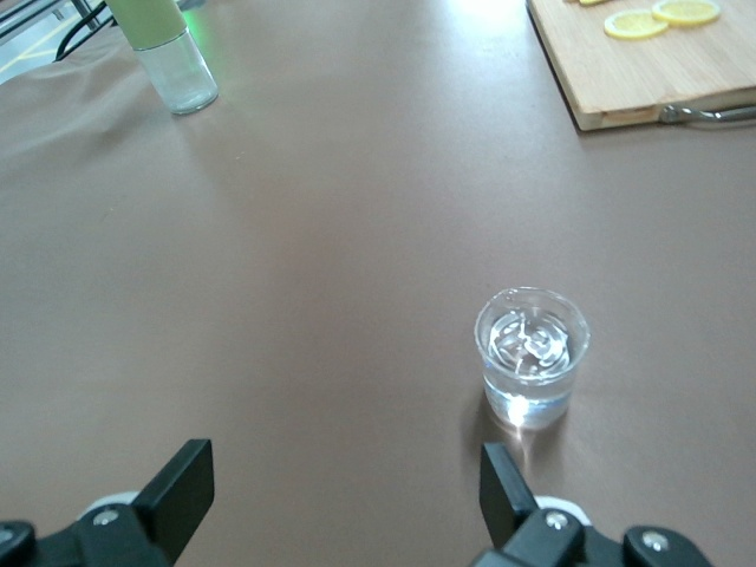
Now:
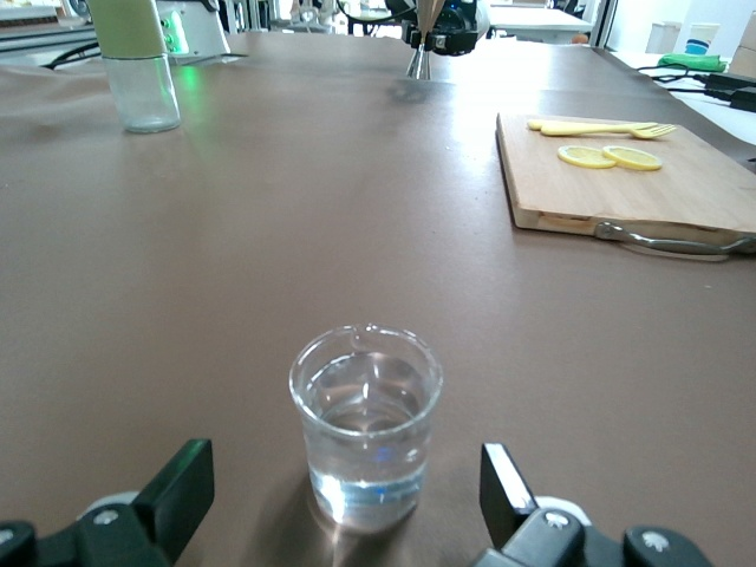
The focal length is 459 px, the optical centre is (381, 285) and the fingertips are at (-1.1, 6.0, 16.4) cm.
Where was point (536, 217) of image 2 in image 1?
[600, 118]
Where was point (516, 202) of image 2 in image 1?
[576, 105]
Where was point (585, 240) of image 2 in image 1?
[650, 128]
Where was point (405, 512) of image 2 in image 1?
[562, 410]
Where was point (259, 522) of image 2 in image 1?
[461, 435]
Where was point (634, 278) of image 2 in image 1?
[707, 160]
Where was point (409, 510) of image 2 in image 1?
[564, 411]
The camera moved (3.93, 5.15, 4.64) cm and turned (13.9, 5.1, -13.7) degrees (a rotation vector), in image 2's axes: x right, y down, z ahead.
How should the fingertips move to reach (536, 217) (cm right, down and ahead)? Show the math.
Same point in image 1: (600, 118)
Lens distortion: small
Corrected for the turn = (600, 118) rotated by (-13.9, -5.1, 13.7) degrees = (562, 285)
Parallax in y = 285 - 217 = 68 px
Pixels from centre = 285 - 285 = 0 px
Depth = (focal length · move down - pixels from centre · move ahead) / parallax = (459 · 5.15 - 0 · 4.64) / 68 = (2363.85 - 0) / 68 = 2363.85 / 68 = 34.8 cm
Right of the camera = (x - centre x) · depth / focal length = (536 - 381) · 34.8 / 459 = 11.8 cm
Down from the camera = (y - centre y) · depth / focal length = (217 - 285) · 34.8 / 459 = -5.2 cm
Offset = (right, down, depth) - fingertips = (11.8, -5.2, 34.8) - (-1.1, 6.0, 16.4) = (12.9, -11.2, 18.4) cm
If I closed now, would that point be between the fingertips? no
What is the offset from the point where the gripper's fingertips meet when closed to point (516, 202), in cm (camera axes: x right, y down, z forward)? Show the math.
Same point in image 1: (576, 105)
Lens distortion: small
Corrected for the turn = (576, 105) rotated by (-13.9, -5.1, 13.7) degrees = (542, 269)
Parallax in y = 269 - 202 = 67 px
Pixels from centre = 269 - 285 = -16 px
Depth = (focal length · move down - pixels from centre · move ahead) / parallax = (459 · 5.15 - (-16) · 4.64) / 67 = (2363.85 - (-74.24)) / 67 = 2438.09 / 67 = 36.4 cm
Right of the camera = (x - centre x) · depth / focal length = (516 - 381) · 36.4 / 459 = 10.7 cm
Down from the camera = (y - centre y) · depth / focal length = (202 - 285) · 36.4 / 459 = -6.6 cm
Offset = (right, down, depth) - fingertips = (10.7, -6.6, 36.4) - (-1.1, 6.0, 16.4) = (11.8, -12.6, 20.0) cm
If I closed now, would that point be between the fingertips? no
